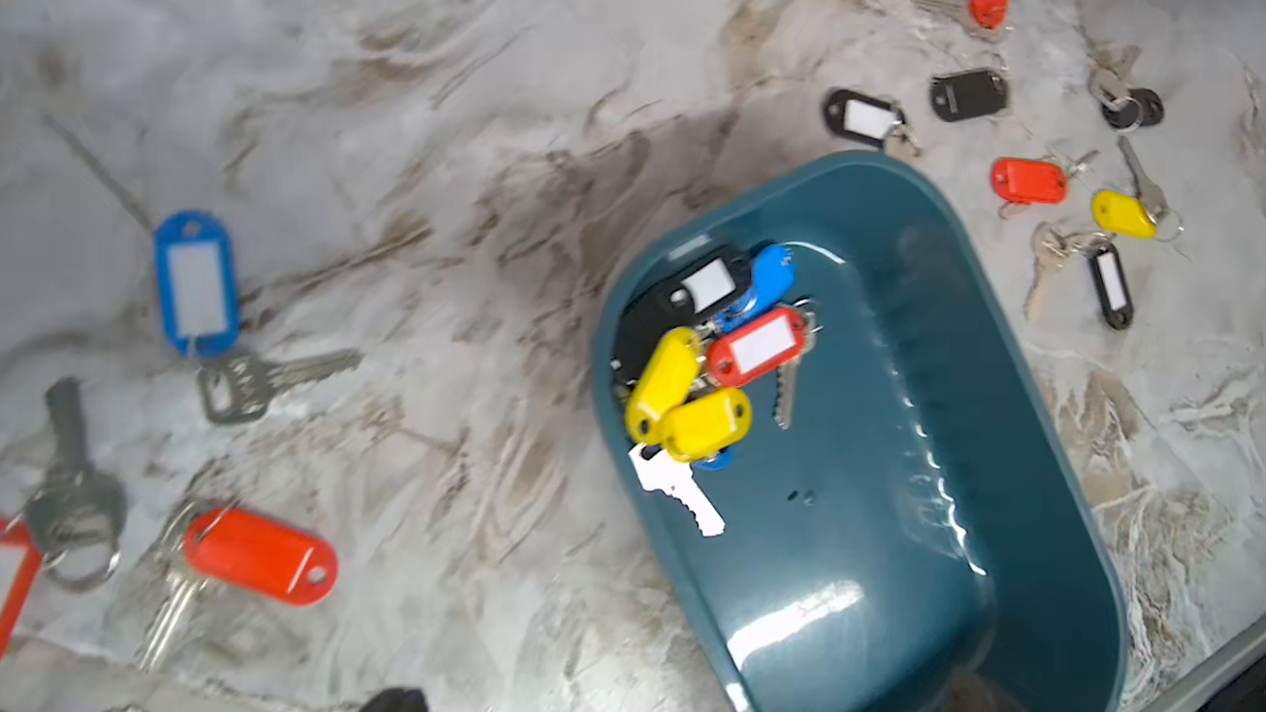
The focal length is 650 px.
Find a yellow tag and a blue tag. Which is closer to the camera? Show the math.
Yellow tag: pixel (1123, 216), depth ≈ 38.0 cm
Blue tag: pixel (192, 241), depth ≈ 22.8 cm
Depths: 22.8 < 38.0
Closer to the camera: blue tag
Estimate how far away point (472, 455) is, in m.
0.254
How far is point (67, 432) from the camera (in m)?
0.213
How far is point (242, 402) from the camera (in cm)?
23.0
